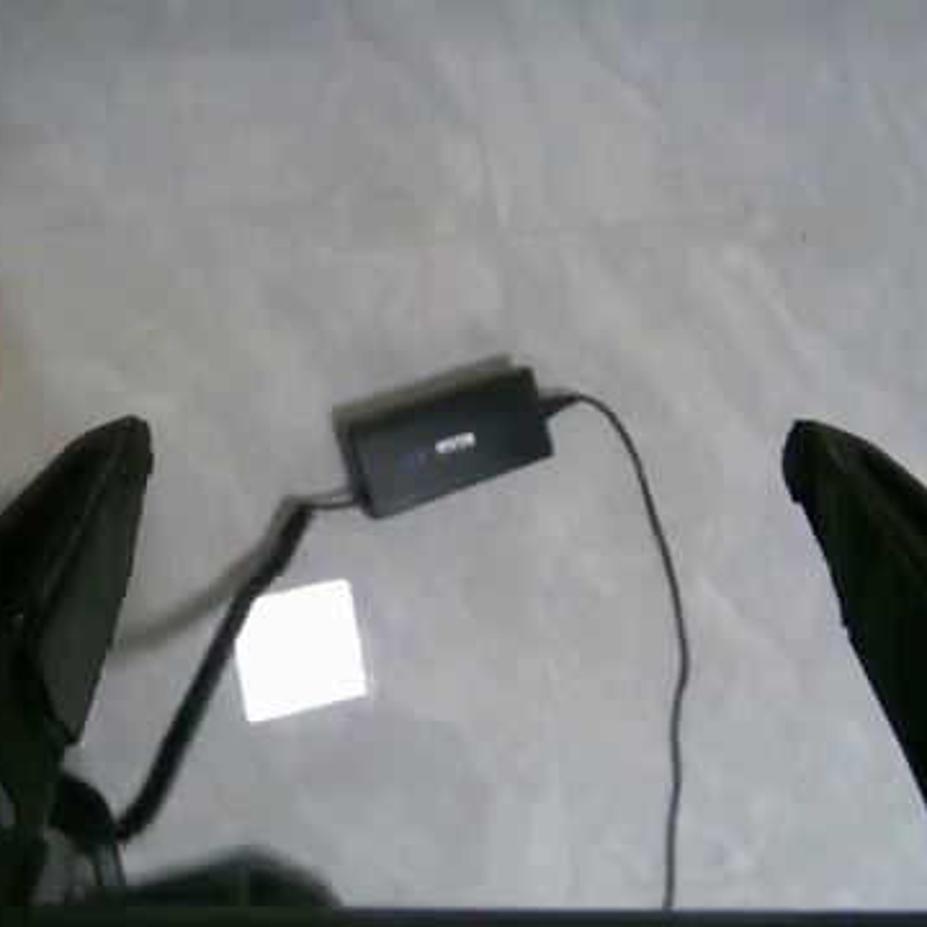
1. What would the black adapter measure tip to tip? Roughly is fine. Spell it out.
twenty centimetres
2. What gripper opening do I need for the black adapter? Roughly is fine. Spell it out.
ten centimetres
